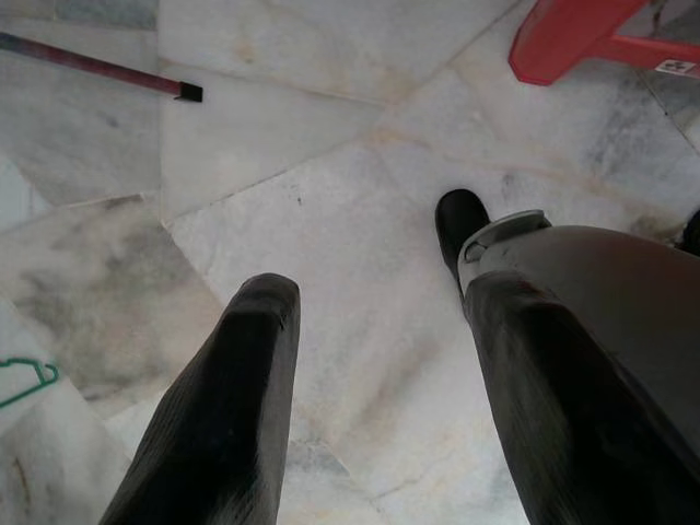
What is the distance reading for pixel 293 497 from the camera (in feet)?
2.281

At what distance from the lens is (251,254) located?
0.652 meters

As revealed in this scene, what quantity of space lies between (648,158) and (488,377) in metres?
0.615

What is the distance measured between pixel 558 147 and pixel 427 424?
16.85 inches

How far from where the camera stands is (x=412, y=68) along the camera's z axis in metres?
0.593

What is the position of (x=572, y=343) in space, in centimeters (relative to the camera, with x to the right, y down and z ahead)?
(3.3, 1.2, 6.7)

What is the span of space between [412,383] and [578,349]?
0.606 m

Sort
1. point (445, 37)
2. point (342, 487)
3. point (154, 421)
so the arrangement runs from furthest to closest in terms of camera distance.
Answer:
1. point (342, 487)
2. point (445, 37)
3. point (154, 421)

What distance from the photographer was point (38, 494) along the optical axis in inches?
30.37

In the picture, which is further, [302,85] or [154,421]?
[302,85]

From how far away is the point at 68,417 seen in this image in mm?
738

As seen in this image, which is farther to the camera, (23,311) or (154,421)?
(23,311)

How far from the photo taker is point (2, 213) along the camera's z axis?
706 millimetres

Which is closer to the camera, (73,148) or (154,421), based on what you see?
(154,421)

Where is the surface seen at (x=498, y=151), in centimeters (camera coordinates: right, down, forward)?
(19.2, -14.8, 59.4)

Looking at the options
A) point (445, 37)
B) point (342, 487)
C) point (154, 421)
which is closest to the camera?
point (154, 421)

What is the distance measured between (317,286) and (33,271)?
18.46 inches

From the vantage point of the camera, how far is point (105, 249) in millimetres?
685

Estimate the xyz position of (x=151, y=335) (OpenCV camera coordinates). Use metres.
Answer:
(-0.316, 0.114, 0.692)

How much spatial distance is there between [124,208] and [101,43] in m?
0.239

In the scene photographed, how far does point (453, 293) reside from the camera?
0.624m

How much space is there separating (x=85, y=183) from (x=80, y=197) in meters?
0.024

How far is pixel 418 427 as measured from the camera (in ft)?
2.147
